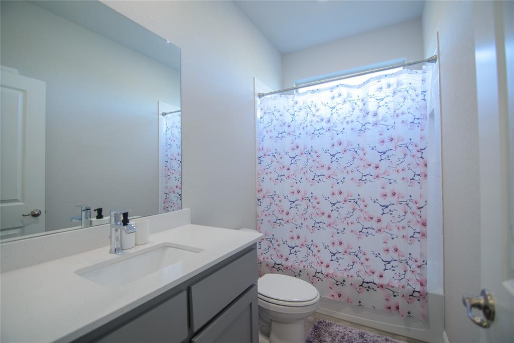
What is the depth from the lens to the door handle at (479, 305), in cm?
53.4
